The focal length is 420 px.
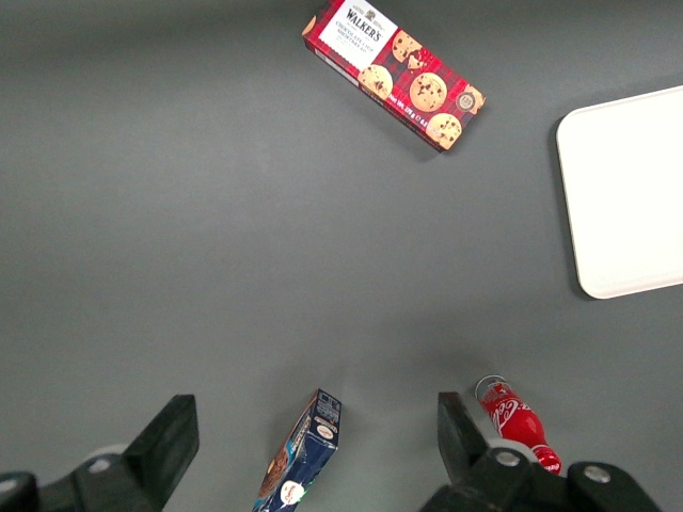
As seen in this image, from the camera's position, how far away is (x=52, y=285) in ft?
1.87

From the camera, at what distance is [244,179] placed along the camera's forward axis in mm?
548

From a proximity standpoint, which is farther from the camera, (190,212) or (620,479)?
(190,212)

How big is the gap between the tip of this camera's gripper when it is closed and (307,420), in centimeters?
41.1

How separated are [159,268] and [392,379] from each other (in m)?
0.36

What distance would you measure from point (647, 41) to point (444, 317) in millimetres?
438

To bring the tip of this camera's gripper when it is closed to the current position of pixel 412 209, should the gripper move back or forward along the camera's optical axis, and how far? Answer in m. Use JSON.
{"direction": "forward", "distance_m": 0.390}

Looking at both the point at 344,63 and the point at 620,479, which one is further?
the point at 344,63

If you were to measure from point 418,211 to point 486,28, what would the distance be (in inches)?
9.71

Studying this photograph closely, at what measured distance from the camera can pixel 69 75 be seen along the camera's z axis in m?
0.53

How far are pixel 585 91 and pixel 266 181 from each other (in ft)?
1.42

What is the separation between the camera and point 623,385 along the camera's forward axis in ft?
1.93

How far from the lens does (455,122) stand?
512mm

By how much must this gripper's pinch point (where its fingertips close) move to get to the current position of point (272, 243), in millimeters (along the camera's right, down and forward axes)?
(-85, -77, 399)

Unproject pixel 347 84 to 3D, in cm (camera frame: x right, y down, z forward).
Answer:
(0.4, -22.6, 52.7)

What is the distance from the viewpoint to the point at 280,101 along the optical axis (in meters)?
0.53

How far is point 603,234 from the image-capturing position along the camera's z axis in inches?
22.49

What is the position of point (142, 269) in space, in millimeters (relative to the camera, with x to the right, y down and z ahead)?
(-278, 11, 567)

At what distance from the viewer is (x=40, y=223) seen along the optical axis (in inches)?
21.87

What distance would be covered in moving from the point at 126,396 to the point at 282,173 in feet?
1.28

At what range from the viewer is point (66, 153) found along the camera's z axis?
0.54m

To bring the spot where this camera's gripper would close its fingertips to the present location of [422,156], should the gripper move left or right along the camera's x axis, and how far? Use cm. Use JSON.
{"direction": "right", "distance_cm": 11.4}

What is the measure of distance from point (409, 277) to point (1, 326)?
1.884 ft

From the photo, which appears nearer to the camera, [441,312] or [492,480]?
[492,480]

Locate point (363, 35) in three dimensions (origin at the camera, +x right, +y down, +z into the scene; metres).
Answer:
(0.023, -0.271, 0.493)
